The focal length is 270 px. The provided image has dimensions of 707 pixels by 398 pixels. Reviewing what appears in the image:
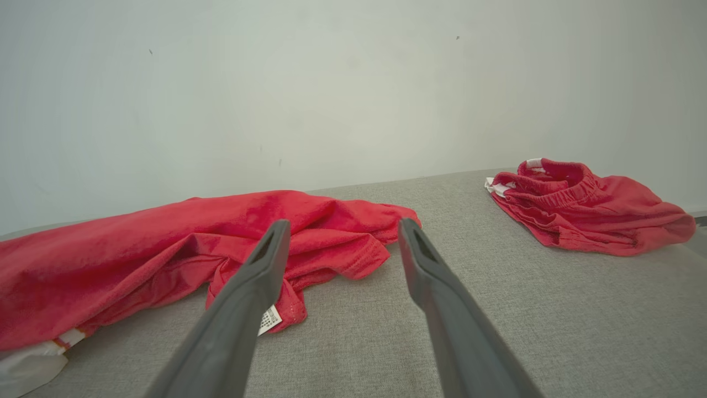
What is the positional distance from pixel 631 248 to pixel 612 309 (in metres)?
0.096

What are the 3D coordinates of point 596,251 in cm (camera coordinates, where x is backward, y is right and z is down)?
(-25.4, 23.6, 3.3)

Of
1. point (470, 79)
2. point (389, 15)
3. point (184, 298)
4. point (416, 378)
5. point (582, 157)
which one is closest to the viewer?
point (416, 378)

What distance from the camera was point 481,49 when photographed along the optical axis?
1.654ft

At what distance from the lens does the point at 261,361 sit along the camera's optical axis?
19.1 cm

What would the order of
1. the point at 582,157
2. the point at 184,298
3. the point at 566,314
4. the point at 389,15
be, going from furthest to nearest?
the point at 582,157, the point at 389,15, the point at 184,298, the point at 566,314

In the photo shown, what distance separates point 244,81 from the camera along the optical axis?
51.5 cm

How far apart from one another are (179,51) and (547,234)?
649 millimetres

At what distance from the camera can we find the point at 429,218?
32.6 cm

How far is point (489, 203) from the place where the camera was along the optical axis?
34.7 centimetres

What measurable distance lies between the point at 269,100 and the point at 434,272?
55.0cm

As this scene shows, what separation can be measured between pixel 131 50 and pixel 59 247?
48.4 cm

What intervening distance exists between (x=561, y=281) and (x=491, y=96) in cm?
44.9

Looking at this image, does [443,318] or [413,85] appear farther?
[413,85]

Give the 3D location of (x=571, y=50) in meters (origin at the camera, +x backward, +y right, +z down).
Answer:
(-0.505, 0.425, -0.326)

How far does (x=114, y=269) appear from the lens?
0.202 meters

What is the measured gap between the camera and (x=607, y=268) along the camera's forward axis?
0.772 feet

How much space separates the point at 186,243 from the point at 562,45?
0.703 metres

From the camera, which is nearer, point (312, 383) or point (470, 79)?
point (312, 383)

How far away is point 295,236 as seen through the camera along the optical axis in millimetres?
246

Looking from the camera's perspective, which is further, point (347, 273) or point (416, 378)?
point (347, 273)

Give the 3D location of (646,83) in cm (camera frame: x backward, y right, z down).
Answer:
(-52.8, 61.6, -28.2)

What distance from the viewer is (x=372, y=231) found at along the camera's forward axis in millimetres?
254
